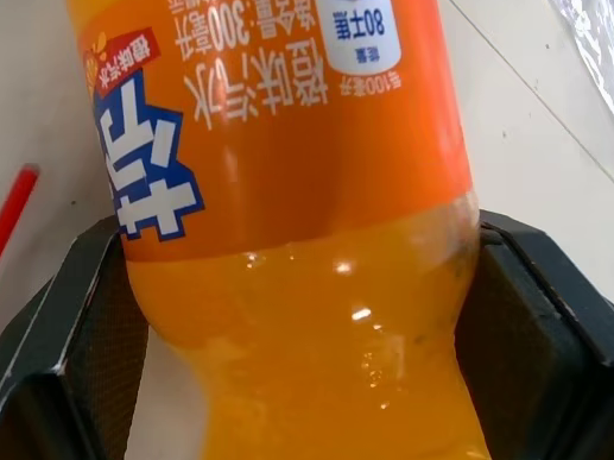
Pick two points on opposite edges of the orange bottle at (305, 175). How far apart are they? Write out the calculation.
True size ≈ 5.5 cm
Edges: (117, 212), (464, 145)
Size in the image = √((464 - 117)² + (212 - 145)²) = 353 px
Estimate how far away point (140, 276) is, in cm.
7.0
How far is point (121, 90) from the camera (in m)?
0.067
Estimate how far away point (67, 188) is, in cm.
9.2
